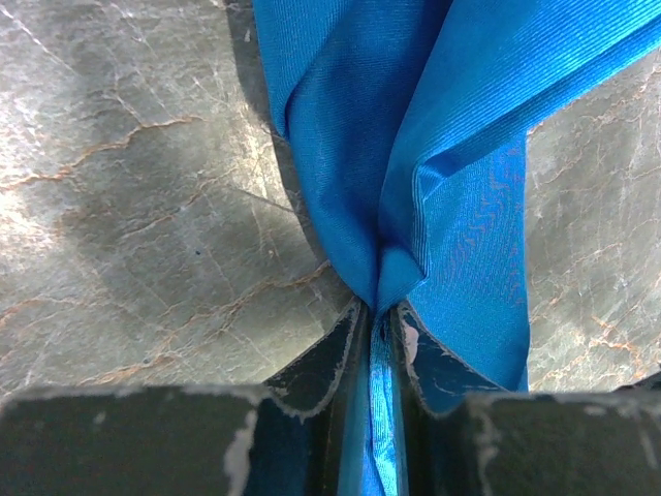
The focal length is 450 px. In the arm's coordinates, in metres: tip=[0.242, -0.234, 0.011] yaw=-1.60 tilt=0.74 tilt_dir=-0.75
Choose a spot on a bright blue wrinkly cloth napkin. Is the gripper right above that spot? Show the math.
Bright blue wrinkly cloth napkin: at (413, 83)
Where the gripper would land: (369, 299)
Error right in the picture ≈ 0.012 m
Error up in the picture ≈ 0.069 m
Picture right, in the arm's axes = (cos(yaw), sin(yaw)) = (cos(-1.60), sin(-1.60)) = (-0.029, -1.000)
Picture up, in the arm's axes = (-sin(yaw), cos(yaw)) = (1.000, -0.029)
Move = error right · picture right + error up · picture up = 0.012 · (-0.029, -1.000) + 0.069 · (1.000, -0.029) = (0.069, -0.014) m
New position = tip + move = (0.242, -0.234) + (0.069, -0.014) = (0.311, -0.248) m
Length of the move = √(0.069² + (-0.014)²) = 0.070 m
Lined up (within 0.02 m)? 0.070 ≥ 0.02, so no
